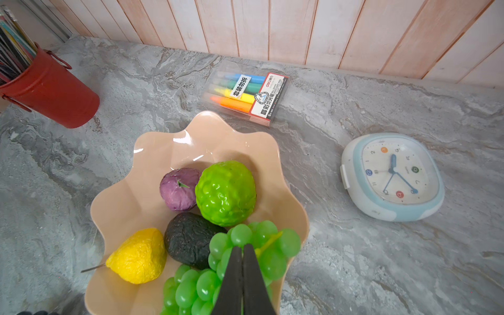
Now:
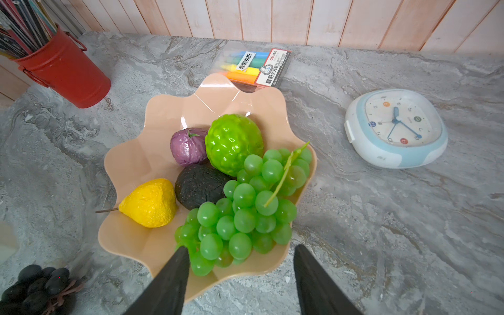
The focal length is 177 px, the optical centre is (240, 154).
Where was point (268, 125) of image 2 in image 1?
[261, 170]
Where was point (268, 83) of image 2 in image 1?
[264, 114]
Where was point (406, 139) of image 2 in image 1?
[402, 192]
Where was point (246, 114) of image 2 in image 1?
[239, 155]
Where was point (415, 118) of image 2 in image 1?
[412, 168]
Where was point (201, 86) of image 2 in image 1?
[193, 122]
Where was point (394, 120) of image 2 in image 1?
[391, 170]
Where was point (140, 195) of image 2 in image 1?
[127, 255]
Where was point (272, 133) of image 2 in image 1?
[265, 179]
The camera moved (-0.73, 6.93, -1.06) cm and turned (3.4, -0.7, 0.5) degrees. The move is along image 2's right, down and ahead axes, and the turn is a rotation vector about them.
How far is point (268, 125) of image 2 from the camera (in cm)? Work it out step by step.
Same point in image 1: (261, 170)
Lens distortion: small
With the camera's turn undone = (261, 170) rotated by (-3.4, 0.7, -0.5) degrees = (264, 180)
Disparity in y = 180 − 125 = 55 px
Pixels from centre = 180 − 154 = 26 px
Depth = (focal length × move down − pixels from centre × move ahead) / disparity = (177 × 6.93 − 26 × (-1.06)) / 55 = (1226.61 − (-27.56)) / 55 = 1254.17 / 55 = 22.8 cm
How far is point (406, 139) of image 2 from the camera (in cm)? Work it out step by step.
Same point in image 1: (402, 192)
Lens distortion: small
With the camera's turn undone = (402, 192) rotated by (-3.4, 0.7, -0.5) degrees = (409, 202)
Disparity in y = 202 − 139 = 63 px
Pixels from centre = 202 − 154 = 48 px
Depth = (focal length × move down − pixels from centre × move ahead) / disparity = (177 × 6.93 − 48 × (-1.06)) / 63 = (1226.61 − (-50.88)) / 63 = 1277.49 / 63 = 20.3 cm
